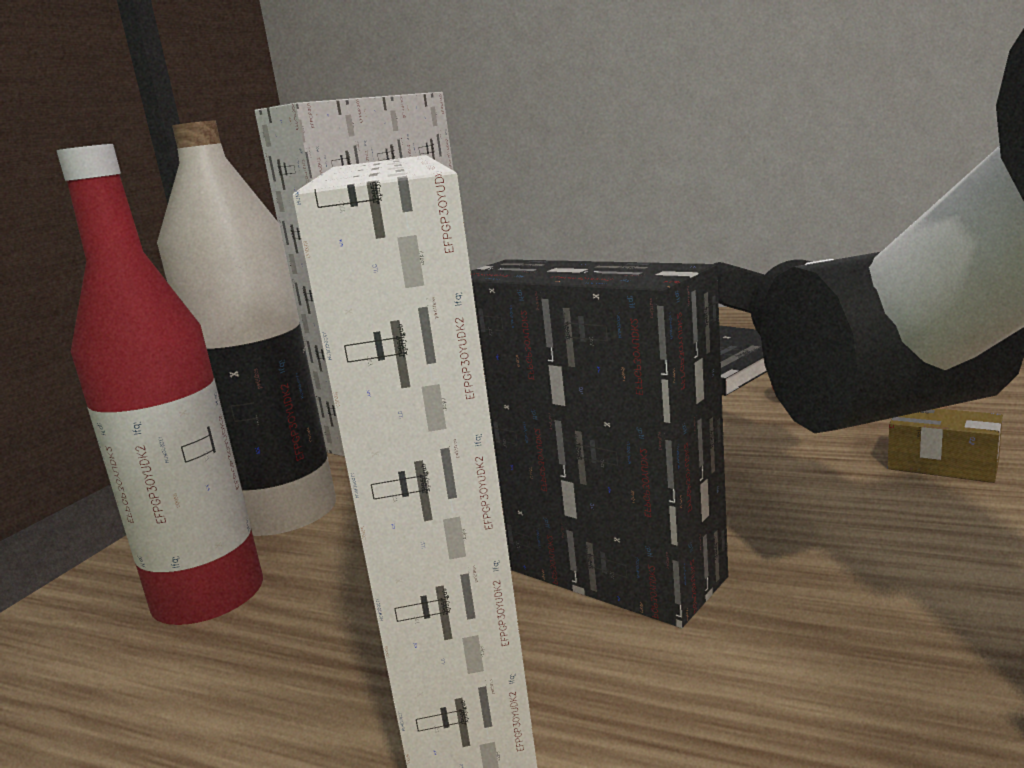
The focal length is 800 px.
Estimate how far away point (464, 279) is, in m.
0.275
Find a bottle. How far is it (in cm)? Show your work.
Pixel: (247, 332)
Opposite edges: (190, 123), (292, 529)
Size in the image = sqrt((292 - 190)^2 + (529 - 123)^2) = 419 px
Actual size ≈ 31.1 cm
Distance = focal length * actual size / size in the image = 800 * 31.1 / 419 = 59.4 cm
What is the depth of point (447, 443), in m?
0.292
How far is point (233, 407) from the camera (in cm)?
59.6
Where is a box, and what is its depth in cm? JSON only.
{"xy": [608, 427], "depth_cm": 44.5}
